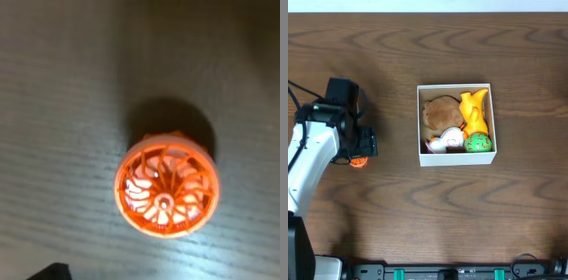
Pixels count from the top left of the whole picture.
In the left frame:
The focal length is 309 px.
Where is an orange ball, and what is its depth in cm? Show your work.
Position in the image: (166, 185)
Endpoints: (122, 159), (213, 214)
Span in pixels = sqrt((213 - 122)**2 + (214 - 159)**2) = 106 px
Physical span ~ 4.9 cm
Depth = focal length * physical span / span in pixels = 309 * 4.9 / 106 = 14.3 cm
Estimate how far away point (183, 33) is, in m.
0.14
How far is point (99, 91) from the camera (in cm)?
15.4
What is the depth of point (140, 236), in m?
0.18
